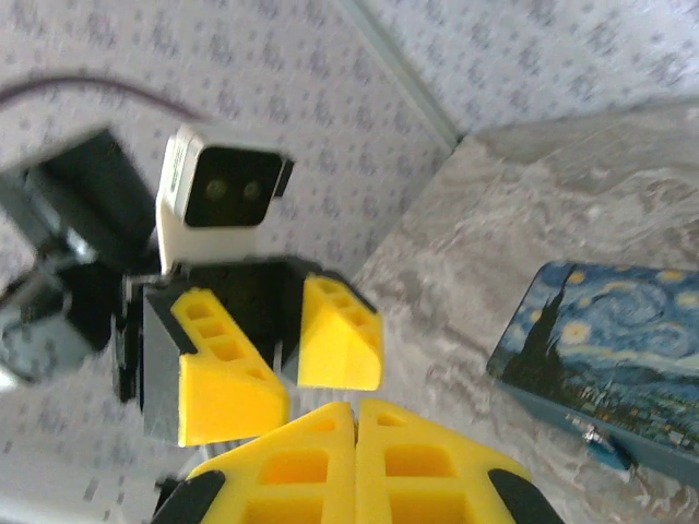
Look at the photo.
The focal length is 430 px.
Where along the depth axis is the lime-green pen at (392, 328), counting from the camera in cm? Not in this picture.
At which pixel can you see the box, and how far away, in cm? (612, 349), 30.3 cm
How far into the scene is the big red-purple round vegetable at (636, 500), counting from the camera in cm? Not found.
